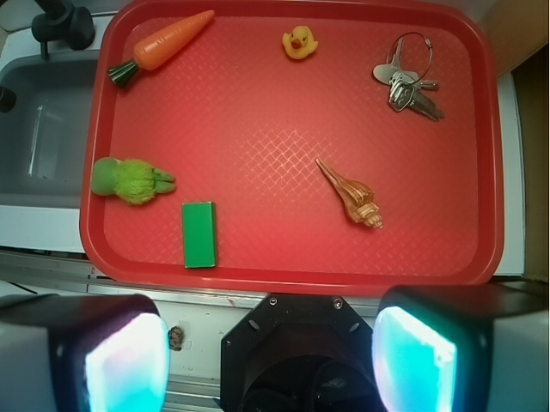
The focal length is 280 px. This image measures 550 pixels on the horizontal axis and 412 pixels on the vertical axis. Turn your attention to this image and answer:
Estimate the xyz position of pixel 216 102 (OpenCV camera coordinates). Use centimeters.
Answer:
(-4.8, -11.6, 30.3)

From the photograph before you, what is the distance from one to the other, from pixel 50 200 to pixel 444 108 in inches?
18.21

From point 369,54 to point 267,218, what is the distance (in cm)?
21.0

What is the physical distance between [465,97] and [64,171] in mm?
468

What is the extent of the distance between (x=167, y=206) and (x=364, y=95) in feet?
0.787

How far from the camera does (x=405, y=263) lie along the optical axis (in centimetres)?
28.1

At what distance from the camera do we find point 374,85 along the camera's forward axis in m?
0.296

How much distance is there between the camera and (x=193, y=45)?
30.9 cm

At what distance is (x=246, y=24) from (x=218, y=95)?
3.51 inches

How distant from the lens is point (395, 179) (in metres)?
0.288

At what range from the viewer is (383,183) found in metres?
0.288

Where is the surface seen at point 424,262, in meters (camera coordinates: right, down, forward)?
(0.166, 0.053, 0.281)

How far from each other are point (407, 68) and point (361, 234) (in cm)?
18.7

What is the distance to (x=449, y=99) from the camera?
291 millimetres

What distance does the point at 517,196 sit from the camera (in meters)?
0.283

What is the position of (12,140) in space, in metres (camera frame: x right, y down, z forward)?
(-0.318, -0.089, 0.333)

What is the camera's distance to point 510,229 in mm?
280

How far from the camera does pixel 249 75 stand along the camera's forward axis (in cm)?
30.3
